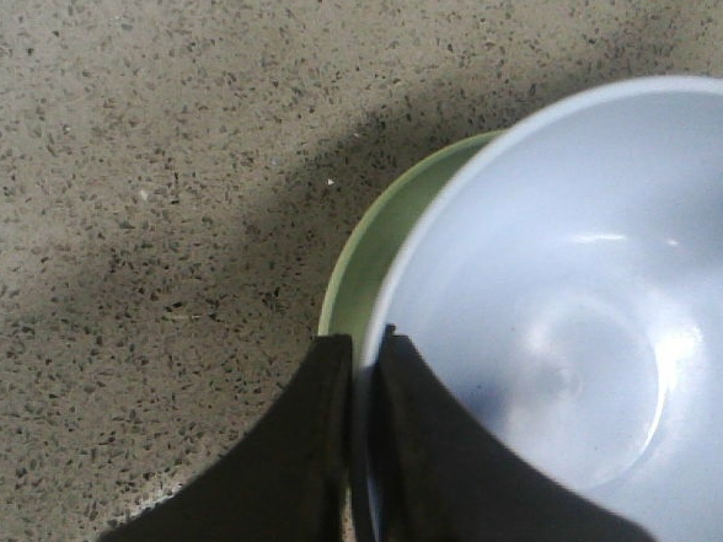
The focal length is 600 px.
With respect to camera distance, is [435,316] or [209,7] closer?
[435,316]

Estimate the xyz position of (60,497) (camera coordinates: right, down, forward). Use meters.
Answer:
(-0.094, 0.071, 0.195)

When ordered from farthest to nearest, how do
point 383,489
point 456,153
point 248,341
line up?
point 248,341 > point 456,153 > point 383,489

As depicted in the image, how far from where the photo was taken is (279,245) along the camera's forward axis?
0.698 ft

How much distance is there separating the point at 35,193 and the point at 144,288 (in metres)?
0.047

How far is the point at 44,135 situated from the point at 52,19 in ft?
0.133

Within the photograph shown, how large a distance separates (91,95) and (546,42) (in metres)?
0.172

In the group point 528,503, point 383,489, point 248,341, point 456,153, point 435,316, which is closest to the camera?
point 528,503

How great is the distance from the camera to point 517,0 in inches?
9.29

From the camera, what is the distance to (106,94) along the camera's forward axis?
204 mm

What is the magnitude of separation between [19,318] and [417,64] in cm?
16.4

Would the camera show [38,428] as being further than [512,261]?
Yes

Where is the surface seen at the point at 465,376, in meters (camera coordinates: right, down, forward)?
(0.027, 0.027, 0.159)

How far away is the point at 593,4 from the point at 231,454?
239 millimetres

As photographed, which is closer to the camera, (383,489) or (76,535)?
(383,489)

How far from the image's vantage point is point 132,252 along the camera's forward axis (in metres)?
0.203

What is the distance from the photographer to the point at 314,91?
0.218 metres

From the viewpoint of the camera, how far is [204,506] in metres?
0.066

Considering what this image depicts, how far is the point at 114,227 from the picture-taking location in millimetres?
202

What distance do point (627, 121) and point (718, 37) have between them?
0.172 m

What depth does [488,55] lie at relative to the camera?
0.232m

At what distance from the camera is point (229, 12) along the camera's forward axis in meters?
0.213

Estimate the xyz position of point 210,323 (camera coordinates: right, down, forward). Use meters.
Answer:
(-0.051, 0.018, 0.207)
